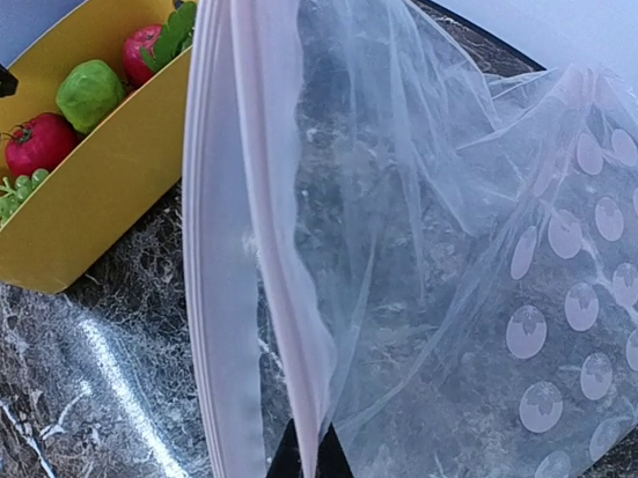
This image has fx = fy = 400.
In three-dimensional space, how far apart are the surface at (111,152) and the surface at (141,181)? 4.6 centimeters
What's the distance from my viewpoint to the surface at (141,181)? 28.8 centimeters
Quick one: depth of the surface at (111,152)? 24.5 centimeters
The surface at (519,163) is how far from the camera? 30.5 centimeters
what is distance of the surface at (583,258) to the camera 26.7 centimeters
Estimate how far from the lens the surface at (579,103) is. 31.5 centimeters
How far off is the surface at (171,188) from whoever took this picture? 34.0 centimeters
What's the as-the-crow-flies distance from the surface at (171,188) to the surface at (519,163)? 30.6 centimeters
